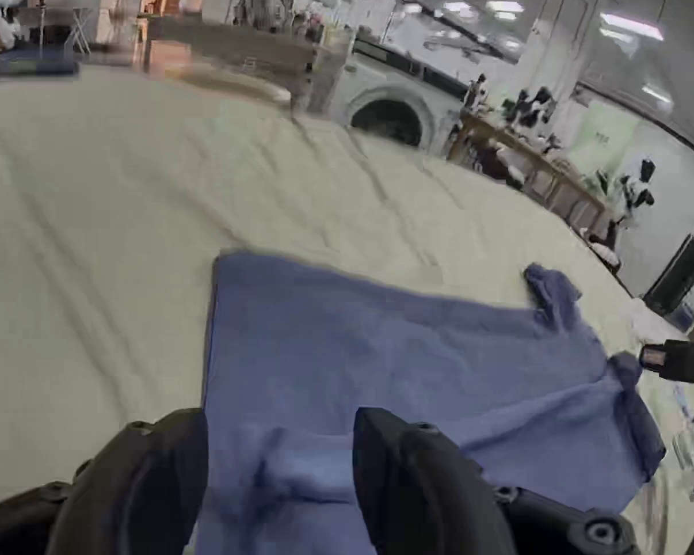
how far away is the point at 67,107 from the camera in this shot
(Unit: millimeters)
Somewhere near 343 millimeters.
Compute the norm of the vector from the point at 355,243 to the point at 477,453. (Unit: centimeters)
Somewhere around 24.8 centimeters.
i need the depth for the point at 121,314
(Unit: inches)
Roughly 7.2 inches from the viewpoint.
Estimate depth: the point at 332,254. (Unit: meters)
The depth is 0.339 meters.
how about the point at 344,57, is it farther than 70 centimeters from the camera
yes
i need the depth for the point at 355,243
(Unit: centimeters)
The point at 355,243 sits about 37.3 centimeters away.
